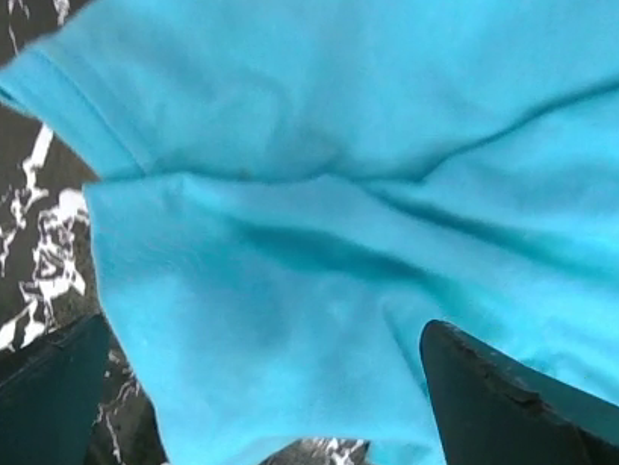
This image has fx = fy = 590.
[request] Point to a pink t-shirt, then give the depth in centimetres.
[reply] Not in the image.
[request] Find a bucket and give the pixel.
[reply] No bucket in view.
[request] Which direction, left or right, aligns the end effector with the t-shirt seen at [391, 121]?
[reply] right
